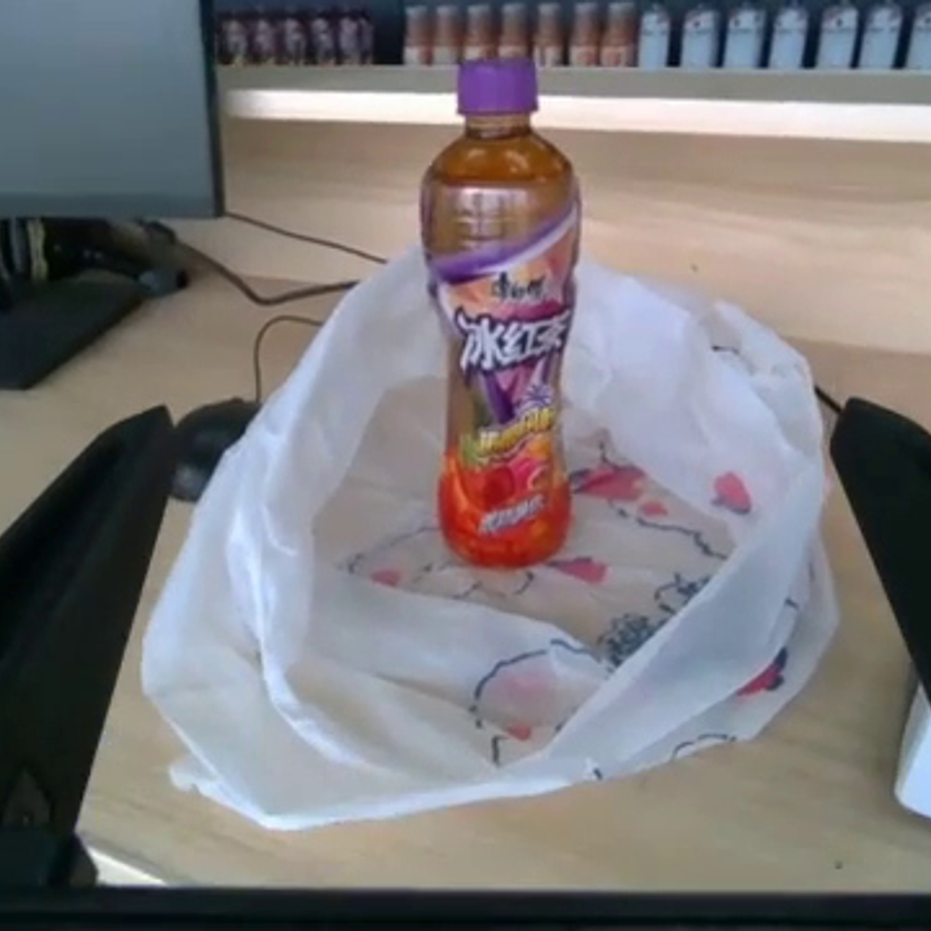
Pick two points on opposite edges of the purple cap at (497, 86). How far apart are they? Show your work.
Real span ≈ 2.9 cm
Endpoints: (459, 86), (536, 86)
Span in the image = 536 - 459 = 77 px
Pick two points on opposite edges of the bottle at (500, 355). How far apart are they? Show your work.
Real span ≈ 21.6 cm
Endpoints: (500, 60), (500, 565)
Span in the image = 565 - 60 = 505 px
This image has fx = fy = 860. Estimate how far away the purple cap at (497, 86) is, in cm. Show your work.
Distance from the camera = focal length · real span / span in the image = 860 · 2.9 / 77 = 32.4 cm
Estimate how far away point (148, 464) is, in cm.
10.7
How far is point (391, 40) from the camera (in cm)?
192.8
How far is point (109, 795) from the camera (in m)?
0.320
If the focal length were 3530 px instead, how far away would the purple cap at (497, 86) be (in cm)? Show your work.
Distance from the camera = focal length · real span / span in the image = 3530 · 2.9 / 77 = 132.9 cm
